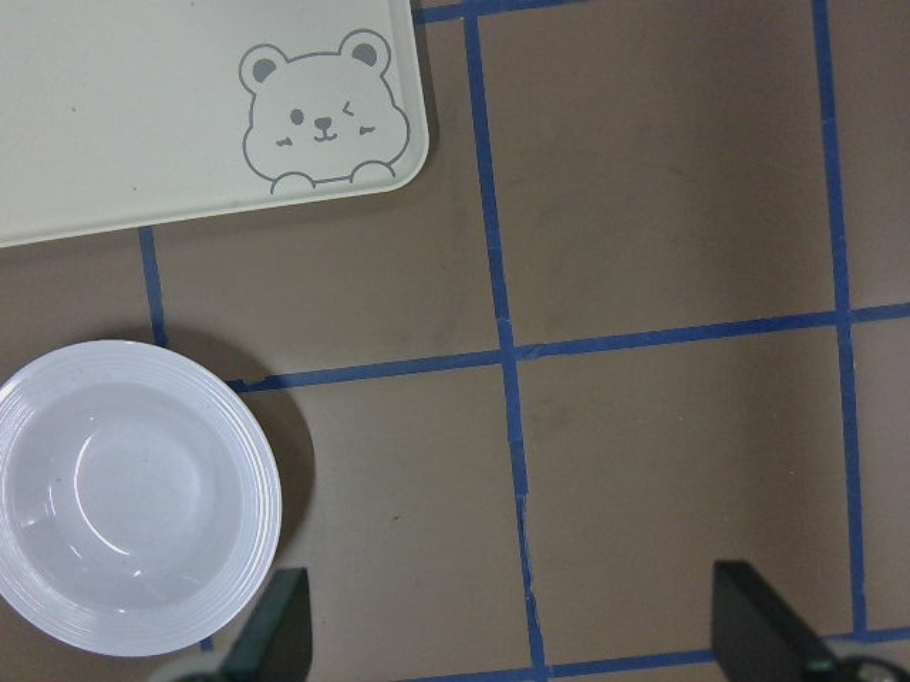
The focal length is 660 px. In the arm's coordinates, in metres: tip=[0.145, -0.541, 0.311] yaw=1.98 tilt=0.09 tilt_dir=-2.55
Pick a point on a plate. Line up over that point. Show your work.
Plate: pixel (140, 490)
Spot straight below the gripper: (483, 411)
Offset right in the picture ≈ -0.252 m
Offset up in the picture ≈ -0.054 m
Picture right, in the arm's axes = (cos(yaw), sin(yaw)) = (cos(1.98), sin(1.98)) = (-0.398, 0.917)
Picture up, in the arm's axes = (-sin(yaw), cos(yaw)) = (-0.917, -0.398)
Move = offset right · picture right + offset up · picture up = -0.252 · (-0.398, 0.917) + (-0.054) · (-0.917, -0.398) = (0.150, -0.210) m
New position = tip + move = (0.145, -0.541) + (0.150, -0.210) = (0.295, -0.751) m
Length of the move = √(0.150² + (-0.210)²) = 0.258 m
Already lined up (within 0.02 m)? 0.258 ≥ 0.02, so no
